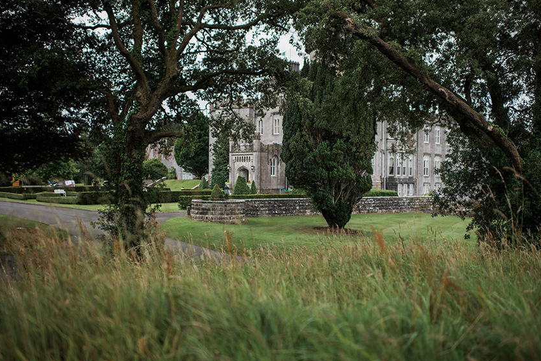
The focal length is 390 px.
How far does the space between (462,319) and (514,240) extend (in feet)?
17.9

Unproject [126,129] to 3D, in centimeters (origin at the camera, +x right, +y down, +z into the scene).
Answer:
(-351, -125, 963)

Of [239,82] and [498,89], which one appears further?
[239,82]

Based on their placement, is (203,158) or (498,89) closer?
(498,89)

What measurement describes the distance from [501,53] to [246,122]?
8.05 m

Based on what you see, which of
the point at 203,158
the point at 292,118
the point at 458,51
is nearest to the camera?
the point at 458,51

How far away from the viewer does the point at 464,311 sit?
114 inches

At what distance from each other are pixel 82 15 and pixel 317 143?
9.33 m

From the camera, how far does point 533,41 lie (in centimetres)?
933

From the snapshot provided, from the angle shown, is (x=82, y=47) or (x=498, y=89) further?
(x=82, y=47)

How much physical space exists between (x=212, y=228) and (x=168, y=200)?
17.7 metres

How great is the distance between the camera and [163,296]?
2899 millimetres

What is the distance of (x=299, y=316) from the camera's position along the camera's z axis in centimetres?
265

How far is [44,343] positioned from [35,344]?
29cm

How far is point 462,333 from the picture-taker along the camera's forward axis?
2504 millimetres

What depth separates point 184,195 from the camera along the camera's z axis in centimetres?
3248

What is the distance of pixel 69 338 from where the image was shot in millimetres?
2453

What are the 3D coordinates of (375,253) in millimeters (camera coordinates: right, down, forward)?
(1342, 931, 4983)

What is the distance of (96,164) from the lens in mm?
9973

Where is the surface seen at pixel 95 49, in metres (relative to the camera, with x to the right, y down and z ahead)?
(-5.36, -4.00, 12.13)

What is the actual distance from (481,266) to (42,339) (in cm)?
450

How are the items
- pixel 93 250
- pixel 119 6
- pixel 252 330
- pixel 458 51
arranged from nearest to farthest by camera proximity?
pixel 252 330 → pixel 93 250 → pixel 458 51 → pixel 119 6

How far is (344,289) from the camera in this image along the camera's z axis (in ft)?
11.5
